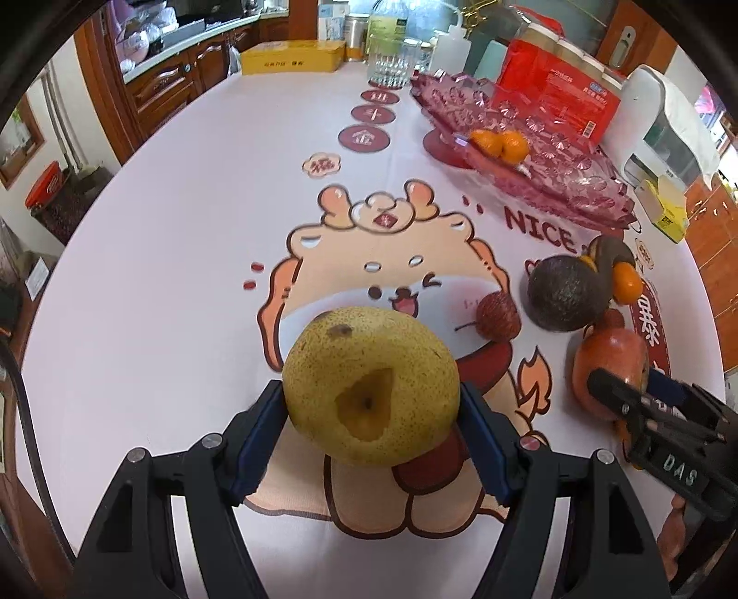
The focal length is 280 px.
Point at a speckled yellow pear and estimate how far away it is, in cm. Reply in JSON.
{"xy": [370, 381], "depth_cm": 9.3}
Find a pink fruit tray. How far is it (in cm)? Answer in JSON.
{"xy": [567, 179], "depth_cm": 26.6}
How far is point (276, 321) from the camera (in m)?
0.169
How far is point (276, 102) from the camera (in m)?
0.291
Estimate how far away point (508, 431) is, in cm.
7.8
